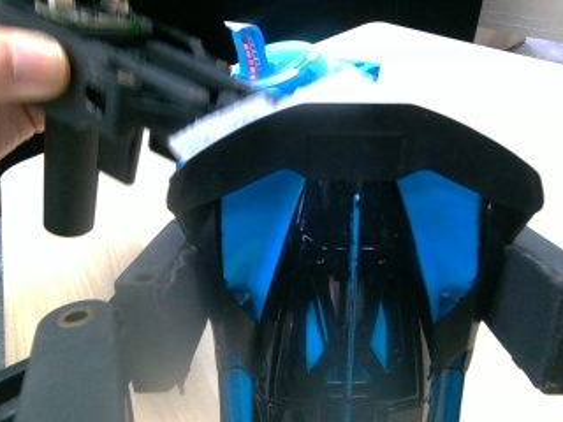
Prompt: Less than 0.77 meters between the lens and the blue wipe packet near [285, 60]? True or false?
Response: true

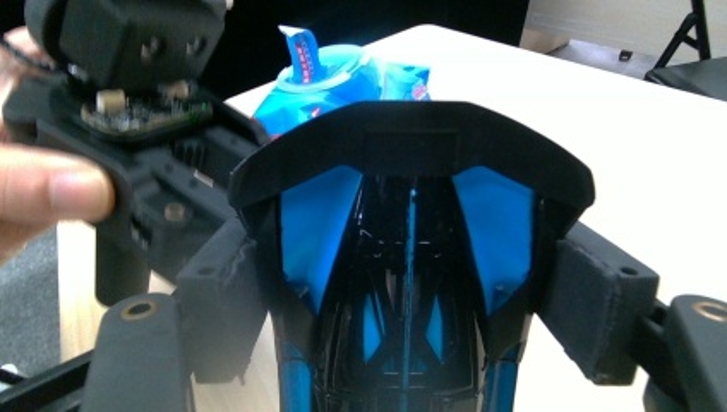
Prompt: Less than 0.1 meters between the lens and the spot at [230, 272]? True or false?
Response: true

